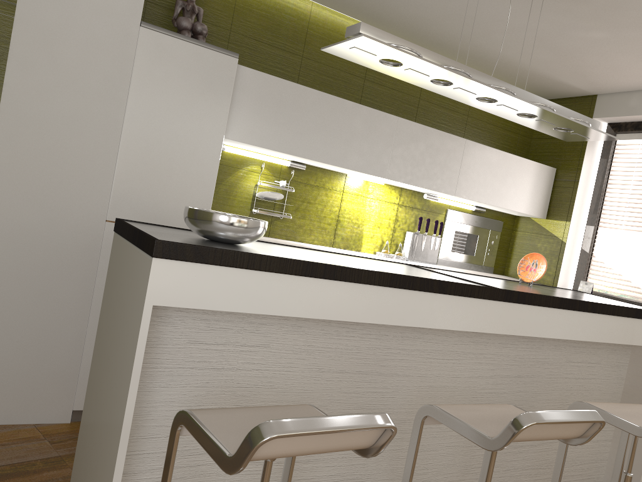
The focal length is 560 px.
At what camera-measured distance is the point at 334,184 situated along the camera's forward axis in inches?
158

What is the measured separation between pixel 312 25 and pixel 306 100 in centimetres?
67

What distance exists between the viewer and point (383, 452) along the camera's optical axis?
8.02 ft

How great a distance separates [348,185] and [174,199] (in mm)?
1479

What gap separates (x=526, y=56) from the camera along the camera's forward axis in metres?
3.89

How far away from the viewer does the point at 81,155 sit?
2.73 metres

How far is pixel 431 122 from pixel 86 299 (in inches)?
112

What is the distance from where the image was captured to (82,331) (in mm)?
2844

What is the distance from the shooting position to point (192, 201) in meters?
3.04

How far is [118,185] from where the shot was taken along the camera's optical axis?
284 cm

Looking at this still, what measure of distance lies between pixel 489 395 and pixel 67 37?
2668mm

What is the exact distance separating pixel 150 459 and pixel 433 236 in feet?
9.62

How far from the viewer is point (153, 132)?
114 inches

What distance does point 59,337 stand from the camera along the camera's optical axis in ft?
9.17

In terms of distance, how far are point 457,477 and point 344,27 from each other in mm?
2931

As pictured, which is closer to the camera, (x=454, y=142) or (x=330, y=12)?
(x=330, y=12)

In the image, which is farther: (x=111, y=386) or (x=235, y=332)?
(x=235, y=332)

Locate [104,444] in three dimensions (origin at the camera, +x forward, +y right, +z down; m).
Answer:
(1.82, -0.71, 0.67)

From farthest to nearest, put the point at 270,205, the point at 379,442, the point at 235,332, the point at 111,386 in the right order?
1. the point at 270,205
2. the point at 235,332
3. the point at 111,386
4. the point at 379,442

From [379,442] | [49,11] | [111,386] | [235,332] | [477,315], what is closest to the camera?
[379,442]

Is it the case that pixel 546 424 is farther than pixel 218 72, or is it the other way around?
pixel 218 72

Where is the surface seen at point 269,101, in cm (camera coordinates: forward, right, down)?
(333, -31, -83)

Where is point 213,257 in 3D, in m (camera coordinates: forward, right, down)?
(1.72, -0.33, 0.05)
